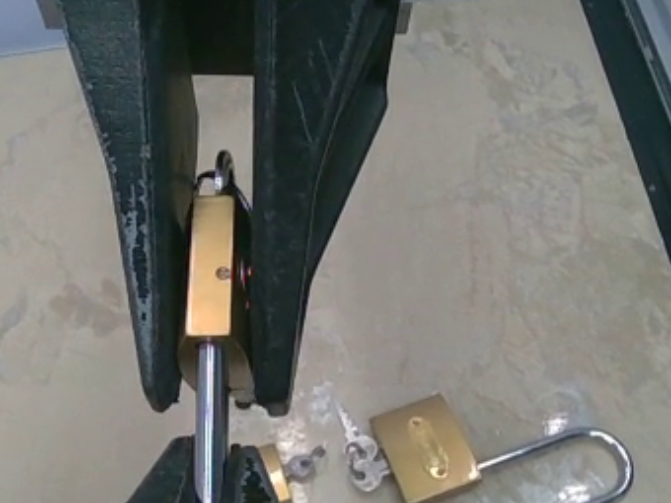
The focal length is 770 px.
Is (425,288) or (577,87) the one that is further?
(577,87)

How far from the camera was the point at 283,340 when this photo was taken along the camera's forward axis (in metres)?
0.127

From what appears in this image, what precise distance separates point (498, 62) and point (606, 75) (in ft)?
0.266

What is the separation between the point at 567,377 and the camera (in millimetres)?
468

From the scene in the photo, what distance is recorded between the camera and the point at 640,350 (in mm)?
476

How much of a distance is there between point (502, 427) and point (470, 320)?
75 millimetres

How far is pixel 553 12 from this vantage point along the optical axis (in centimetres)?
66.7

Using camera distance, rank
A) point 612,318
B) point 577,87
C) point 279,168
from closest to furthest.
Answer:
1. point 279,168
2. point 612,318
3. point 577,87

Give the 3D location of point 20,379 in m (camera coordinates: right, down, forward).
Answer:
(-0.211, 0.085, 0.493)

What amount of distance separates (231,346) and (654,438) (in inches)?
15.18

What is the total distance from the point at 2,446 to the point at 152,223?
0.409 meters

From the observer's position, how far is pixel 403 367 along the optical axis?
0.480 m

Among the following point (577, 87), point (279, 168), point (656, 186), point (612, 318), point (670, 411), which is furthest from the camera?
point (577, 87)

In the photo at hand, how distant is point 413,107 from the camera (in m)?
0.615

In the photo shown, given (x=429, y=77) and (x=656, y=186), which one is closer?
(x=656, y=186)

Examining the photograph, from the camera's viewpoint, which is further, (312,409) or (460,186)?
(460,186)

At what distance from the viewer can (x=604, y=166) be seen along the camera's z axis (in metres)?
0.565

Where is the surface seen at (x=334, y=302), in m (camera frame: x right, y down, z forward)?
(-0.001, 0.035, 0.512)

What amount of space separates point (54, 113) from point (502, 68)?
0.368m

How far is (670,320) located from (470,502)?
172 millimetres

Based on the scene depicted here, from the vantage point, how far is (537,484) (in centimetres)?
43.0

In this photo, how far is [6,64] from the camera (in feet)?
2.276

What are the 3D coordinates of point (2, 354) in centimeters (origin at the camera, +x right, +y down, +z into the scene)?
(-22.9, 7.0, 50.6)
